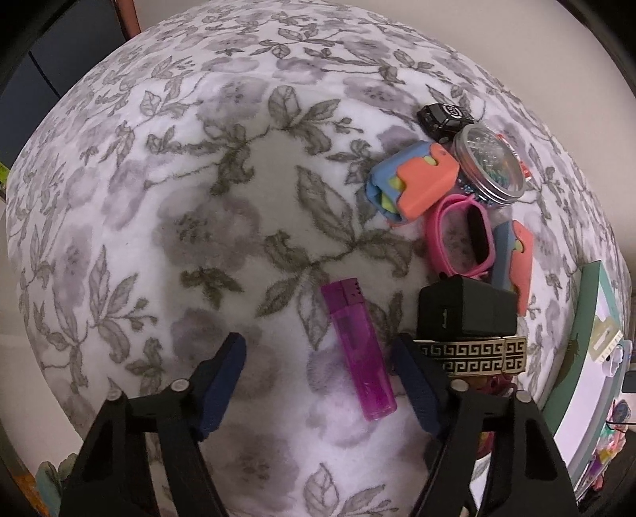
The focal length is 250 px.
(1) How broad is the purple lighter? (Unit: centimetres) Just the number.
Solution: 1.8
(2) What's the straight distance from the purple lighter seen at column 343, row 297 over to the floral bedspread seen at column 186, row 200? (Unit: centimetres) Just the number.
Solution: 11.7
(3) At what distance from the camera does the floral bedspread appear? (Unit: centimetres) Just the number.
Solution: 13.9
